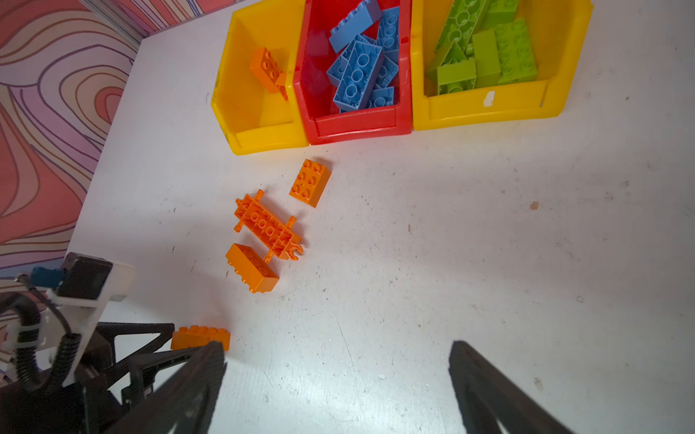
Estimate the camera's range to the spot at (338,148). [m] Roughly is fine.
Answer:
Depth: 0.31 m.
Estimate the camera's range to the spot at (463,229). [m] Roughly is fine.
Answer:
Depth: 0.24 m.
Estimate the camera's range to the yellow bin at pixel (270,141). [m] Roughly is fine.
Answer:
Depth: 0.32 m.
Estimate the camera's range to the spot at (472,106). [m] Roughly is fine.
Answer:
Depth: 0.22 m.
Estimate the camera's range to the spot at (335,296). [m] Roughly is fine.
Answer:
Depth: 0.27 m.
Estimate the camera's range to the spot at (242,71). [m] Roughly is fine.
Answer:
Depth: 0.35 m.
